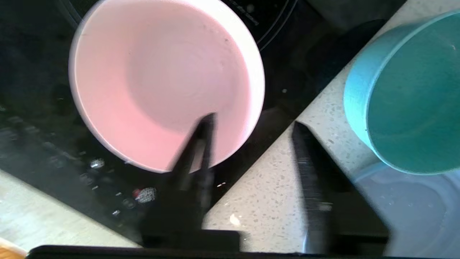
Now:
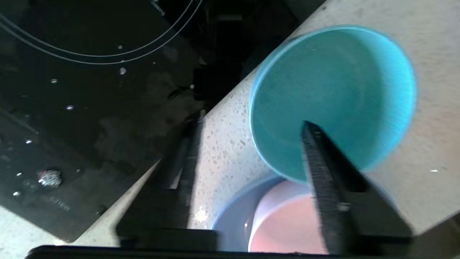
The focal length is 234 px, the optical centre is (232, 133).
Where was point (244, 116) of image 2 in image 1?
[333, 114]
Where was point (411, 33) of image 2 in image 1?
out of view
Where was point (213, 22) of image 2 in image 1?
[306, 24]
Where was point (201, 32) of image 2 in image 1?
[294, 36]
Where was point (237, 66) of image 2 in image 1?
[328, 65]
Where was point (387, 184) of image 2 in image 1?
out of view
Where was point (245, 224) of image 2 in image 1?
hidden
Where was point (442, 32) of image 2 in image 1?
out of view
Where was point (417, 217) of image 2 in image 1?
out of view
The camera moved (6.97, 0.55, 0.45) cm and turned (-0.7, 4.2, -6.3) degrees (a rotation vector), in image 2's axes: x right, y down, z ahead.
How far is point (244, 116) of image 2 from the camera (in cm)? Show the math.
Match in image 1: (333, 114)
Lens distortion: small
With the camera's turn undone = (333, 114) rotated by (0.7, -4.2, 6.3) degrees = (315, 122)
Shift in x = 315 - 244 = 71 px
Pixels from centre = 315 - 232 = 83 px
Depth = (focal length * move right - pixels from centre * move ahead) / shift = (234 * 6.97 - 83 * 0.45) / 71 = (1630.98 - 37.35) / 71 = 1593.63 / 71 = 22.4 cm
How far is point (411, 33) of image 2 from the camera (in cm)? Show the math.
Match in image 1: out of view, so can't triangulate
Depth ~ 20.9 cm
